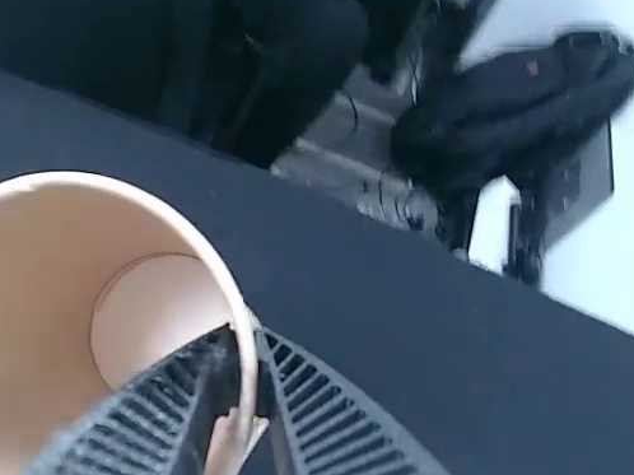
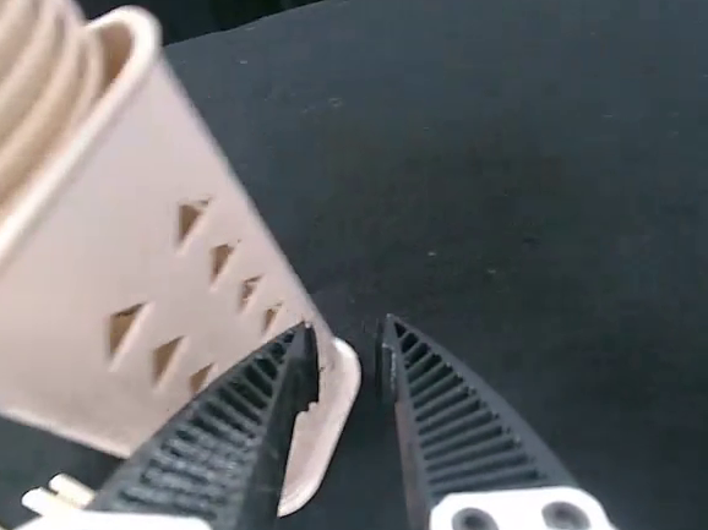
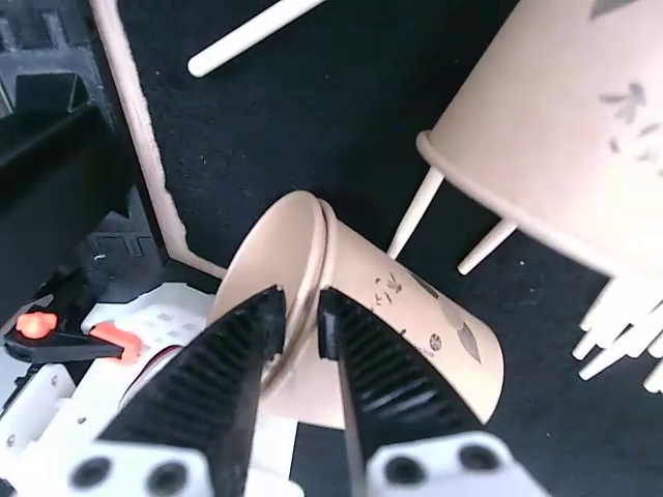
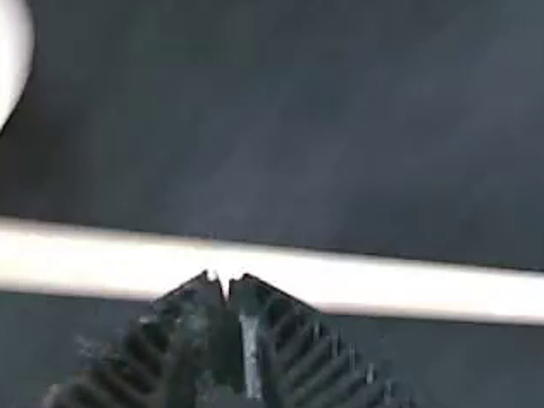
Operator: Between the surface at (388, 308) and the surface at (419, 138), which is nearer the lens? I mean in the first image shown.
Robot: The surface at (388, 308).
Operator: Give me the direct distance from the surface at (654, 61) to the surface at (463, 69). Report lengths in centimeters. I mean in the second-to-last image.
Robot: 6.7 centimeters.
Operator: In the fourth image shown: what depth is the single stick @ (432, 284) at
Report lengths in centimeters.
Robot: 16.6 centimeters.
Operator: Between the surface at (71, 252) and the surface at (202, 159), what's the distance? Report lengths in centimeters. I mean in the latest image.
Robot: 3.3 centimeters.
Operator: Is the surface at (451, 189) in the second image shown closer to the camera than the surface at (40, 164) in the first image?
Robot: Yes.
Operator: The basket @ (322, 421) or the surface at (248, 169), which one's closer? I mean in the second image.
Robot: The basket @ (322, 421).
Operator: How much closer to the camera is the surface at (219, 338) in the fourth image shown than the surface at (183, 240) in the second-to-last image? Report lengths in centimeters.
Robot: 6.5 centimeters.
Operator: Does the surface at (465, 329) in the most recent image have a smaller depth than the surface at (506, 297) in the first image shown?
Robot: Yes.
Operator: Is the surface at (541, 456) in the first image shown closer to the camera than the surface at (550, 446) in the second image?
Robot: No.
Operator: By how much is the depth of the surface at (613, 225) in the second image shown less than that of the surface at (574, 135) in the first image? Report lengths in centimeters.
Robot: 83.9 centimeters.
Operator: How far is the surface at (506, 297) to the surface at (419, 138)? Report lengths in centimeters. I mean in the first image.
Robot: 78.9 centimeters.
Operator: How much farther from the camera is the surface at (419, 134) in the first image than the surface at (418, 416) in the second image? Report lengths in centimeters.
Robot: 111.2 centimeters.
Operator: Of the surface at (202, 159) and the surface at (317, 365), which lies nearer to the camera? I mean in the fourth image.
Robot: The surface at (317, 365).
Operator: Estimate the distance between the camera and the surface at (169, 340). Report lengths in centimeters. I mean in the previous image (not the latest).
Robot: 19.6 centimeters.
